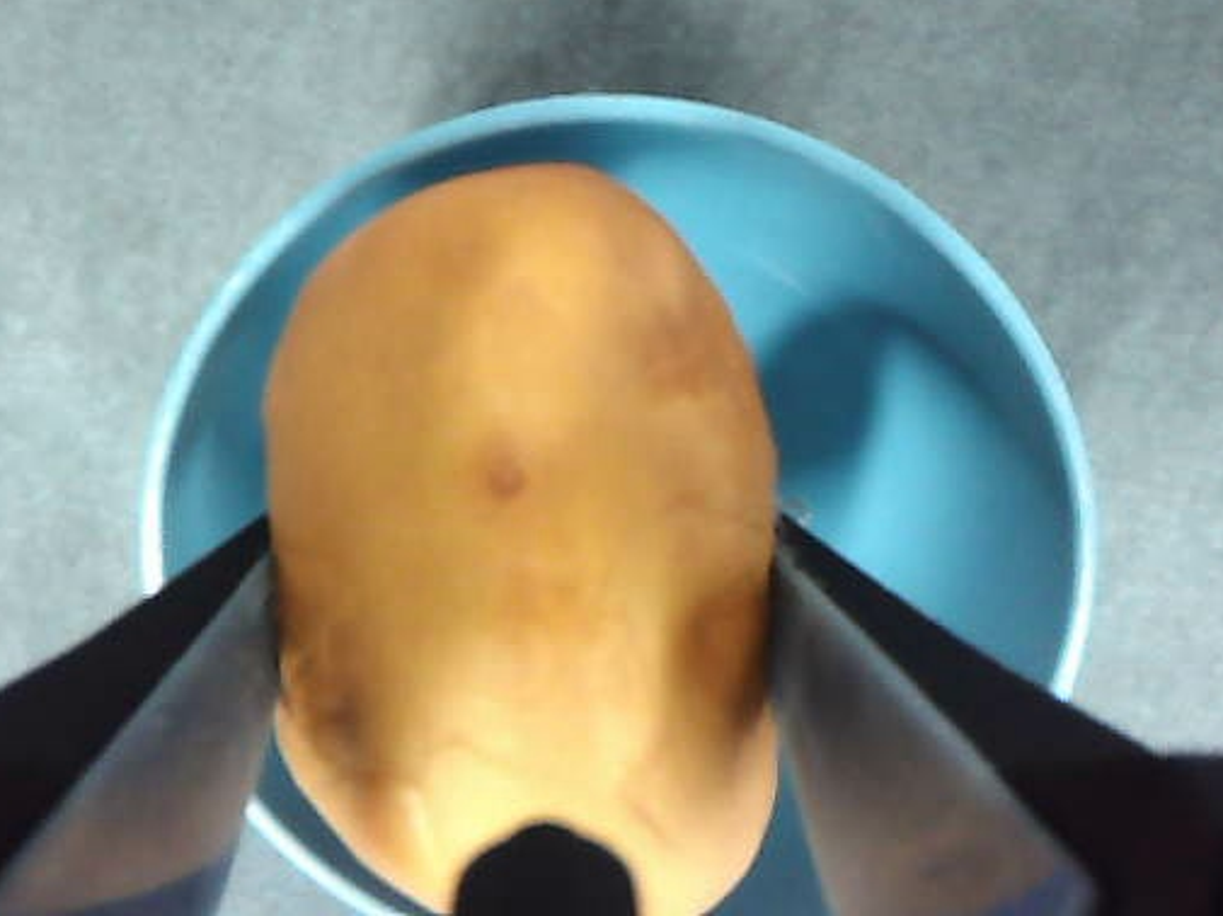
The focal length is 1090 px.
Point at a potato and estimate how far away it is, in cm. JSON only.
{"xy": [519, 420], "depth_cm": 9.7}
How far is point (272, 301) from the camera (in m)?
0.138
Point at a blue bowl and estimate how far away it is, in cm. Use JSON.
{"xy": [933, 456], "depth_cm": 16.3}
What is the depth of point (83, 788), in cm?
7.7
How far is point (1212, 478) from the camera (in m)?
0.186
